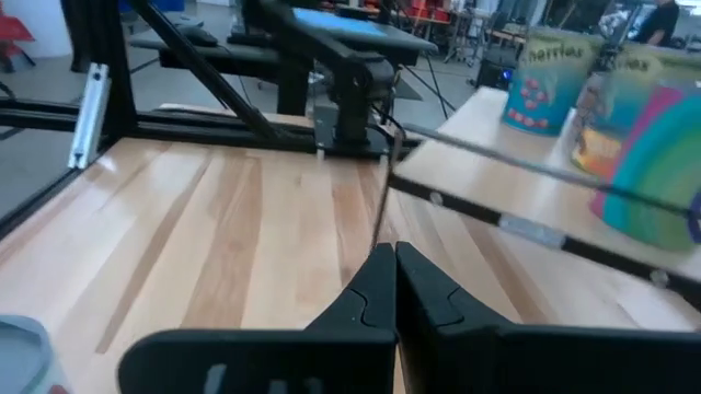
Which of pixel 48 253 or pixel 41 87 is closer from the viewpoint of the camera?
pixel 48 253

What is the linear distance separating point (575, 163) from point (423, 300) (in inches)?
12.32

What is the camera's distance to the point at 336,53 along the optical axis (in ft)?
1.83

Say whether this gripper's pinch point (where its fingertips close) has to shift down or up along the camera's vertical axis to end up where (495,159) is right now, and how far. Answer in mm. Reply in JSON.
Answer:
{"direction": "up", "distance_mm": 52}

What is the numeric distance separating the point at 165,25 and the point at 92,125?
0.17m

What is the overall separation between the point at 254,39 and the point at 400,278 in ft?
3.50

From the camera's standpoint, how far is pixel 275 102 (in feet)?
3.33

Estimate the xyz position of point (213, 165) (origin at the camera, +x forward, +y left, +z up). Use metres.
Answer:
(0.521, 0.211, 0.050)

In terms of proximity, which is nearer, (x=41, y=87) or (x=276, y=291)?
(x=276, y=291)

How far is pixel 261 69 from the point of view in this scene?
3.130 feet

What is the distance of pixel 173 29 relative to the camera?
50.7 centimetres

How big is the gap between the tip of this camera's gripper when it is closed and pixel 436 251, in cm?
32.4

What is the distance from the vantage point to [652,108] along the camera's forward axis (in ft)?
0.67

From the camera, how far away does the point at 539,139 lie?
366 mm

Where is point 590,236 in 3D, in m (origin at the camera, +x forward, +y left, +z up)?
(0.211, -0.139, -0.022)

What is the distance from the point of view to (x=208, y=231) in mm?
393

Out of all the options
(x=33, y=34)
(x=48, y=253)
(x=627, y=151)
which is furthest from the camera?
(x=33, y=34)

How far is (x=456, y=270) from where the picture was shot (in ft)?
1.30

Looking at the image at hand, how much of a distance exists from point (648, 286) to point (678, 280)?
292 mm

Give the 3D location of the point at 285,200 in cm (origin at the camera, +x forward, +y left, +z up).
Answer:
(46.6, 9.4, -0.1)

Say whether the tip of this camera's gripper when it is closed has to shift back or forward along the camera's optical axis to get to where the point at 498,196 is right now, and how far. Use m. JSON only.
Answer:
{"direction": "forward", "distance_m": 0.129}

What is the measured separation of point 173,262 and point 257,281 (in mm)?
86

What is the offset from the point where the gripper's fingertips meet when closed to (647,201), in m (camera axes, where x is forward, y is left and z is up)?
(0.095, -0.157, 0.018)

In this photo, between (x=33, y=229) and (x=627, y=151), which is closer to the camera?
(x=627, y=151)

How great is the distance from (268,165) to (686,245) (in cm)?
47.7

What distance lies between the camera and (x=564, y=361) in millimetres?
36

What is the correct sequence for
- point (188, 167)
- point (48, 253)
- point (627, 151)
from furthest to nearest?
point (188, 167) > point (48, 253) > point (627, 151)
